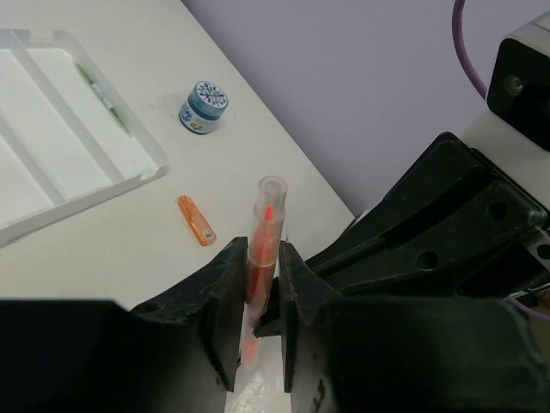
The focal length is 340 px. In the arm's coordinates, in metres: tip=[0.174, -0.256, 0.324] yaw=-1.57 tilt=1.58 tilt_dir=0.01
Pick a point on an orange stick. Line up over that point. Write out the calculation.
Orange stick: pixel (195, 220)
Spot straight below the gripper: (91, 380)
Error right in the picture: about 0.067 m
Error up in the picture: about 0.227 m
Picture right, in the arm's axes = (cos(yaw), sin(yaw)) = (cos(-1.57), sin(-1.57)) = (0.001, -1.000)
Picture up, in the arm's axes = (-sin(yaw), cos(yaw)) = (1.000, 0.001)
Move = error right * picture right + error up * picture up = 0.067 * (0.001, -1.000) + 0.227 * (1.000, 0.001) = (0.227, -0.067) m
Target = tip + move = (0.174, -0.256) + (0.227, -0.067) = (0.401, -0.323) m
Length of the move = sqrt(0.227^2 + (-0.067)^2) = 0.237 m
Already lined up (within 0.02 m)? 0.237 >= 0.02, so no
